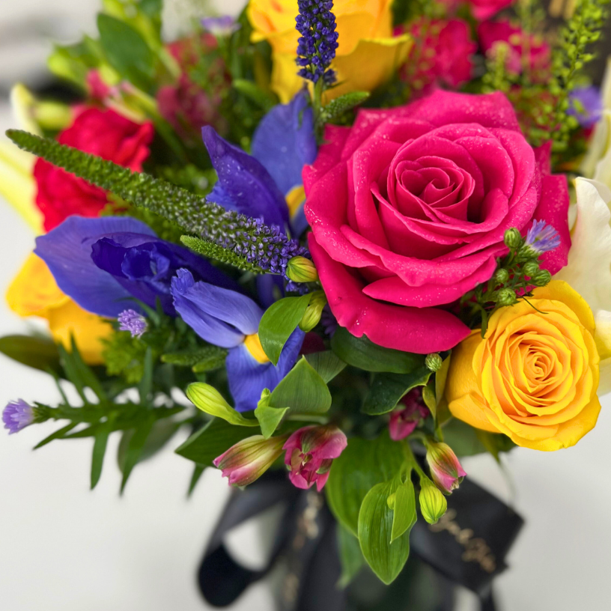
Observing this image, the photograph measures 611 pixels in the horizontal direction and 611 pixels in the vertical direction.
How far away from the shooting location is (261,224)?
0.27 m

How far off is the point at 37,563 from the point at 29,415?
0.33 m

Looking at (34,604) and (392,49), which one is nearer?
(392,49)

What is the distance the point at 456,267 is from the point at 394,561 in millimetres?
139

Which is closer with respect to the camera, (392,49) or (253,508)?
(392,49)

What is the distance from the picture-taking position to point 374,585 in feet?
1.61

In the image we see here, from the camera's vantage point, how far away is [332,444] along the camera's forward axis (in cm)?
30

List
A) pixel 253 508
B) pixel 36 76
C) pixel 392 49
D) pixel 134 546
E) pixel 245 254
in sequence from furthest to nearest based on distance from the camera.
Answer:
pixel 36 76
pixel 134 546
pixel 253 508
pixel 392 49
pixel 245 254

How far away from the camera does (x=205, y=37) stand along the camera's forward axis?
45 cm

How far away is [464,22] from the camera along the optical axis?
40cm

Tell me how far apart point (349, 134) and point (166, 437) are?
23 centimetres

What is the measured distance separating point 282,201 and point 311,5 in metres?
0.09

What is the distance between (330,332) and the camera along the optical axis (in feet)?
1.03

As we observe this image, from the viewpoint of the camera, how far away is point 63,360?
0.37 metres

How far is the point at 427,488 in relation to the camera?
0.29 m

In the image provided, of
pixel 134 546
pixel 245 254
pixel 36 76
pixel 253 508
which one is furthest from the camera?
pixel 36 76

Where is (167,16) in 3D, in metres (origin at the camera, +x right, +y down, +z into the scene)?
(-0.14, -0.30, 0.69)

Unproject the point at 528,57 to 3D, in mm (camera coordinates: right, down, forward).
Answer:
(133, -148, 387)

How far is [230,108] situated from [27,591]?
0.44m

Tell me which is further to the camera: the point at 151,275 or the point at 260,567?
the point at 260,567

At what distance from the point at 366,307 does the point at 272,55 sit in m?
0.20

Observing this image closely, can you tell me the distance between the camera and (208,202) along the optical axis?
278 millimetres

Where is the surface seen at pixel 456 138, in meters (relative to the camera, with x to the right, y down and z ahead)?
(0.07, -0.07, 0.29)
